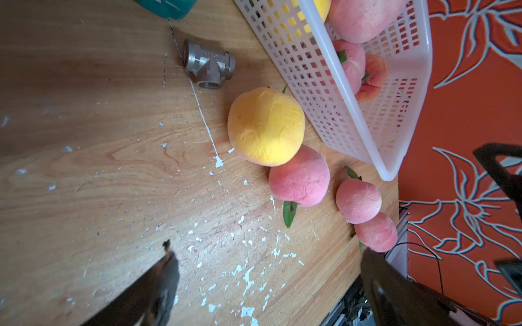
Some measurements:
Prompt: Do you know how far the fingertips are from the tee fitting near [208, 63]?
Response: 0.163 m

